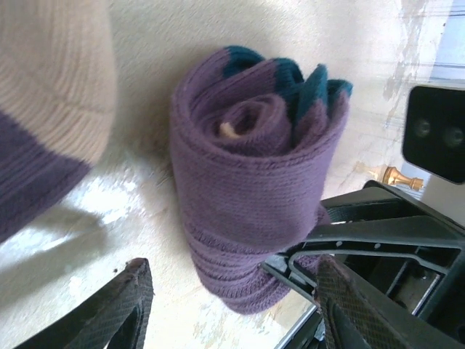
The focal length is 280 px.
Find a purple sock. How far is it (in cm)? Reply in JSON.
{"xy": [251, 123], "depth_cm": 9.7}
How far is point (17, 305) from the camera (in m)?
0.084
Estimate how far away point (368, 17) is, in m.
0.202
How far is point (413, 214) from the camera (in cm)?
13.9
